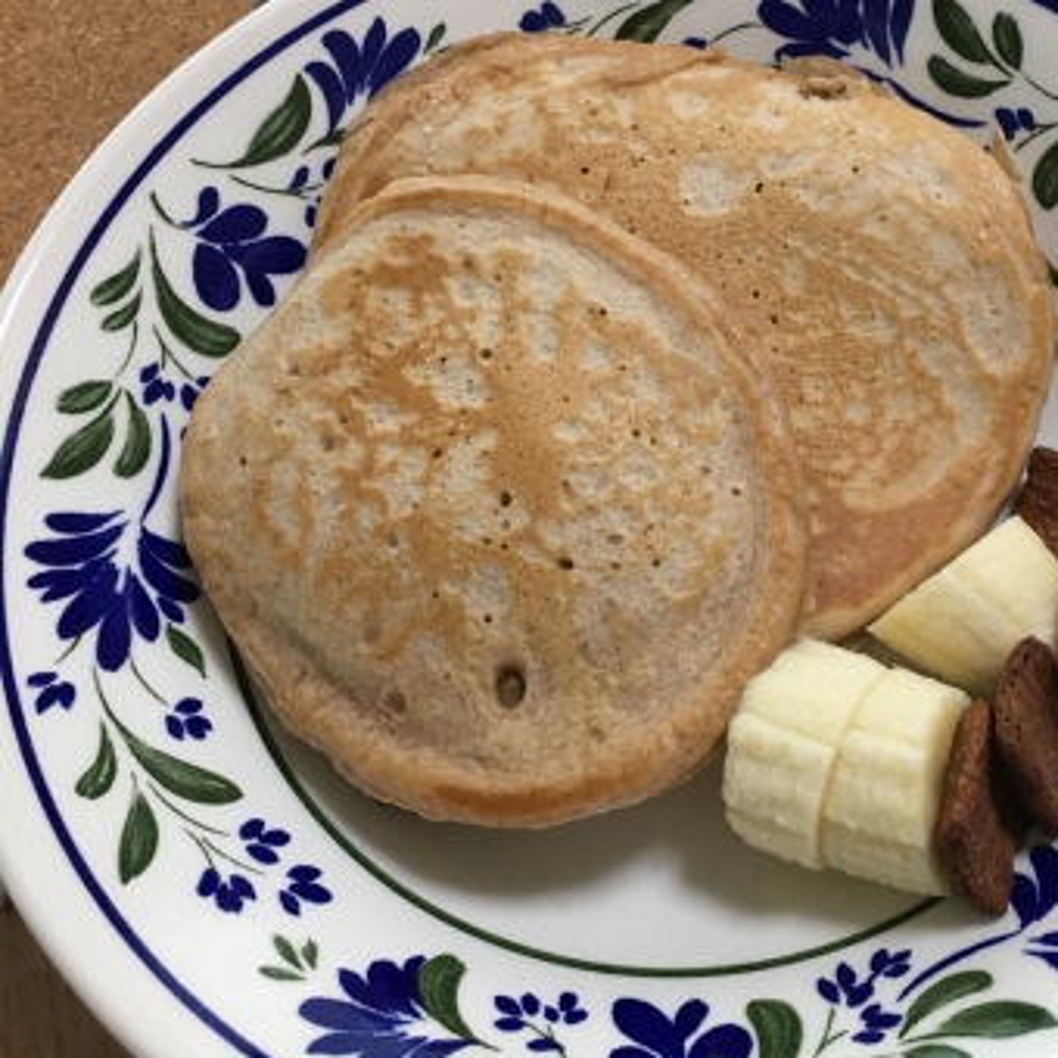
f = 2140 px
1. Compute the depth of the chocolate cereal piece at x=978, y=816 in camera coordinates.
approximately 0.353 metres
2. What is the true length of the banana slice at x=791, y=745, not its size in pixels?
approximately 0.036 metres
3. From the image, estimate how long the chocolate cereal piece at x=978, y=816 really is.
approximately 0.035 metres
